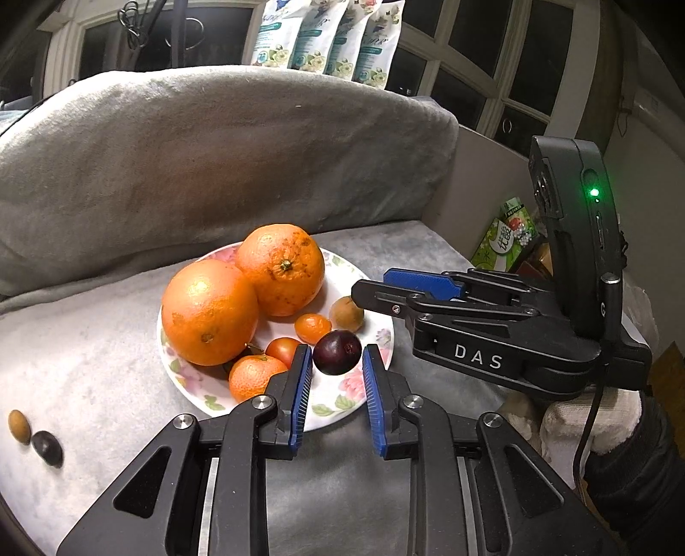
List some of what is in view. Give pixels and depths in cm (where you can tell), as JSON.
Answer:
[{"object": "white floral china plate", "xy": [382, 342]}, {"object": "red tomato", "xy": [282, 349], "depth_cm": 16.5}, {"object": "small dark purple round plum", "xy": [338, 352], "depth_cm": 11.4}, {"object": "olive-brown pebble-like fruit", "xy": [19, 425]}, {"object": "grey fleece cover", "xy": [107, 364]}]

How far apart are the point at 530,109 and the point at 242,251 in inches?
78.05

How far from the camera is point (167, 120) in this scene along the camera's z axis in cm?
14.5

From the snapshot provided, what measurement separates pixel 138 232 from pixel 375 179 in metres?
0.280

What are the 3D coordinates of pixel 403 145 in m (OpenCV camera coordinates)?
(0.086, -0.181, 0.302)

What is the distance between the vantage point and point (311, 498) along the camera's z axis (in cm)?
11.8

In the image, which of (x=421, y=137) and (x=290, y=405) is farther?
(x=421, y=137)

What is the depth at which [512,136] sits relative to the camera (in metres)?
1.335

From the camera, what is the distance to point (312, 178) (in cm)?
27.3

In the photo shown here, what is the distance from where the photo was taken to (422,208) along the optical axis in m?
0.399

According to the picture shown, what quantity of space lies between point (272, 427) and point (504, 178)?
0.680 meters

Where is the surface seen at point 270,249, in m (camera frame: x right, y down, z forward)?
(-0.049, -0.025, 0.185)

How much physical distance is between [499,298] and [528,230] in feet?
1.885

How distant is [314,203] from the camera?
0.973ft

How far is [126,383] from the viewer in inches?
5.45

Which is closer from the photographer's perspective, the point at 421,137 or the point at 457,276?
the point at 457,276

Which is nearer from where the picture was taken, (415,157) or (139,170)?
(139,170)

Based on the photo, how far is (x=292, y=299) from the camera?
0.631 feet
